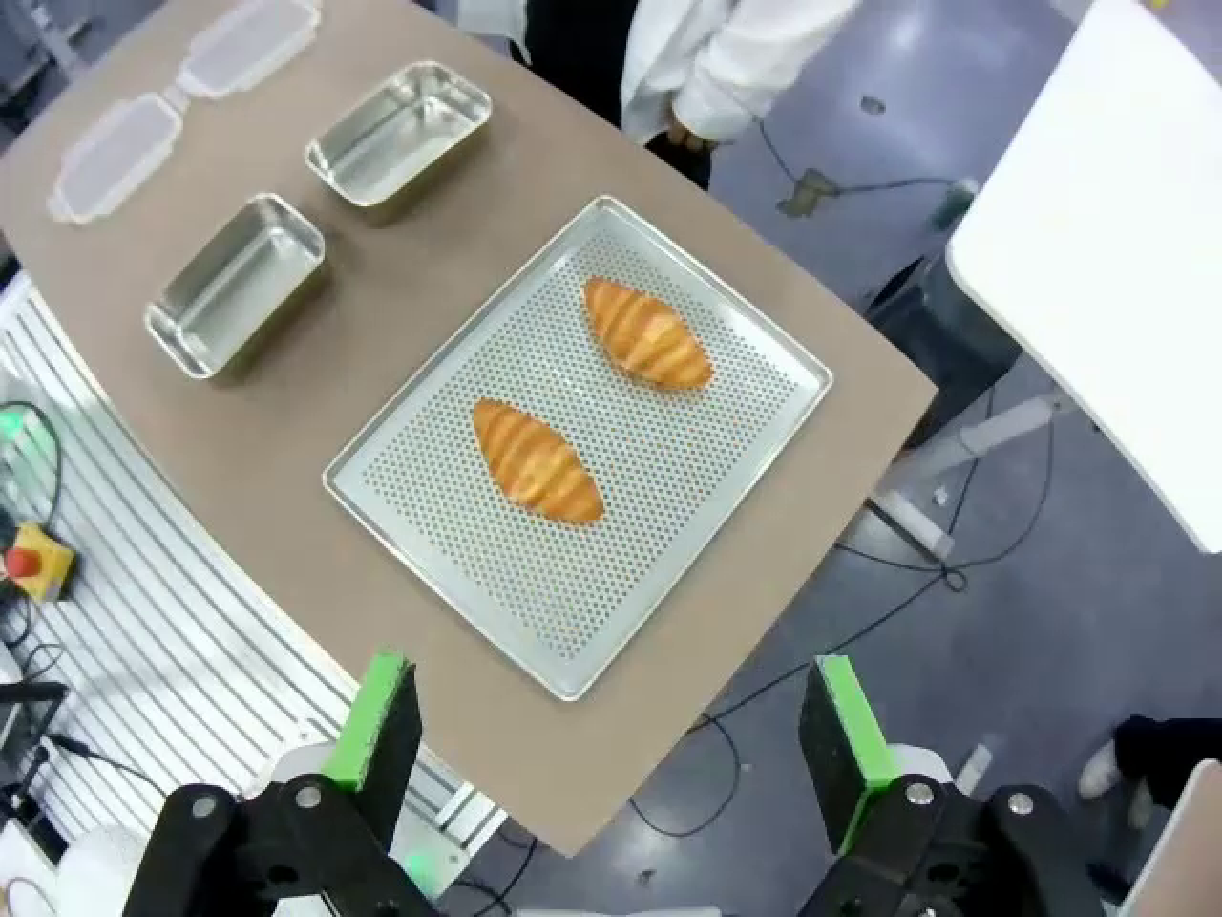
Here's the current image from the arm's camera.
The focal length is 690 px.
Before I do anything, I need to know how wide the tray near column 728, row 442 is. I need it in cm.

The tray near column 728, row 442: about 40.9 cm.

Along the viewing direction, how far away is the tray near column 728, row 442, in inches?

The camera is 25.6 in from the tray near column 728, row 442.

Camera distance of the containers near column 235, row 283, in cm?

Somewhere near 63.9 cm.

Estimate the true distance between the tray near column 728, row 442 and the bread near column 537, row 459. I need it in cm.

18.7 cm

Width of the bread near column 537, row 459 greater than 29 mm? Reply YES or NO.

YES

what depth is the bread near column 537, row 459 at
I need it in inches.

Its depth is about 23.0 in.

